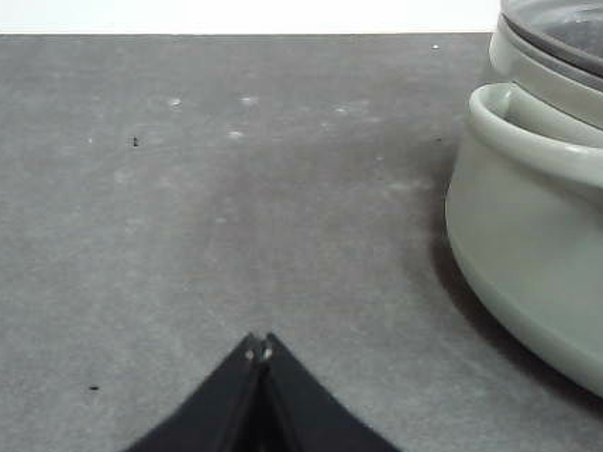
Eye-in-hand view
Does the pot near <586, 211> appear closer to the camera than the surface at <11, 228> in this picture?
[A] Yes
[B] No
[A]
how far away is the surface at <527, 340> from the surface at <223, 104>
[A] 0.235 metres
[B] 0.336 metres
[B]
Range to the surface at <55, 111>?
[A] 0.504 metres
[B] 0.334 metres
[A]
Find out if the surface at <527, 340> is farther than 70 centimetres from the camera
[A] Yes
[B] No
[B]
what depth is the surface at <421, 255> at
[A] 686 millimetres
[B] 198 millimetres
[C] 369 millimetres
[C]
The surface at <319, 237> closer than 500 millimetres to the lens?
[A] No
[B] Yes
[B]
